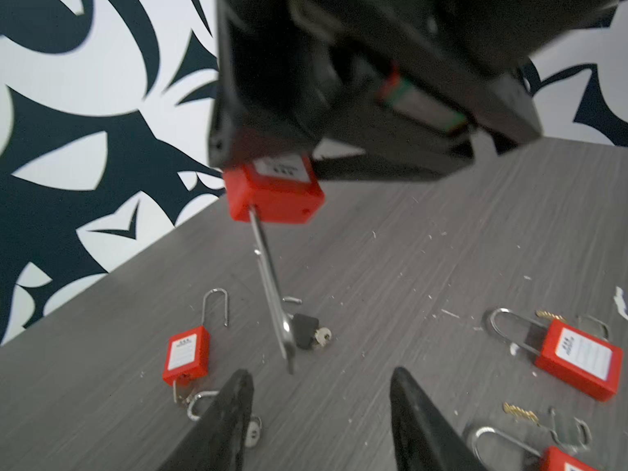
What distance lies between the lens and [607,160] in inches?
15.01

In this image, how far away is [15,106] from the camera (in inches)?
13.55

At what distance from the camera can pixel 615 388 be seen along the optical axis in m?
0.200

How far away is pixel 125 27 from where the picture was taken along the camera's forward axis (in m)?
0.390

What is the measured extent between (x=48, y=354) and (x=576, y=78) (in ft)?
2.837

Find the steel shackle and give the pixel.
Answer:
[270, 287]

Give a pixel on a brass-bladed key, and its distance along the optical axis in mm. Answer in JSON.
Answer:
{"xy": [549, 314], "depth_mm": 260}

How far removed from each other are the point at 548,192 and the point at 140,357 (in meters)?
0.557

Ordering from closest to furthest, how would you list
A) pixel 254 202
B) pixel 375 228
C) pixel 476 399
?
pixel 254 202
pixel 476 399
pixel 375 228

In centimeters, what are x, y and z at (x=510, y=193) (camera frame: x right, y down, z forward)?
(27.6, -5.6, 38.0)

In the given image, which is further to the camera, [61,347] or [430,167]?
[61,347]

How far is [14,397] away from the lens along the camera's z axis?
13.07 inches

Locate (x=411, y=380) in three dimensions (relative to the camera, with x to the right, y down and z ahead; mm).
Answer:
(30, 42, 86)

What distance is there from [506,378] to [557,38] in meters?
0.265

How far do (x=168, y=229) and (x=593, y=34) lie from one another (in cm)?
75.9

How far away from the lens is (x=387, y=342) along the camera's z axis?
0.910 ft

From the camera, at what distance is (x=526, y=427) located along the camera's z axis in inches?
8.31

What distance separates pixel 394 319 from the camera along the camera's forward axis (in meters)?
0.293

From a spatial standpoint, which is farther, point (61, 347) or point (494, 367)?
point (61, 347)
